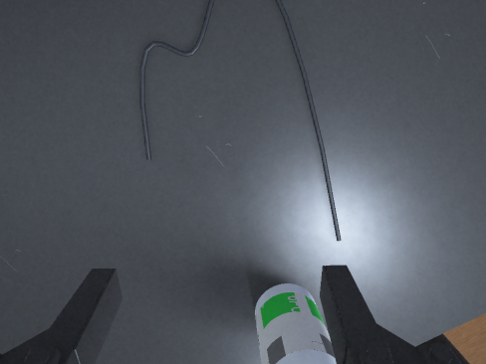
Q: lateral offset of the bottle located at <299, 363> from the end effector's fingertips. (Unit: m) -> right: 0.045
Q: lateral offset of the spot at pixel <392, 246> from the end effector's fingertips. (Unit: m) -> right: 0.154
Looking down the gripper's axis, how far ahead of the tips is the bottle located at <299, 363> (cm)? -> 7.4
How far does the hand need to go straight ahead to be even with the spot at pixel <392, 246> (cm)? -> 18.7
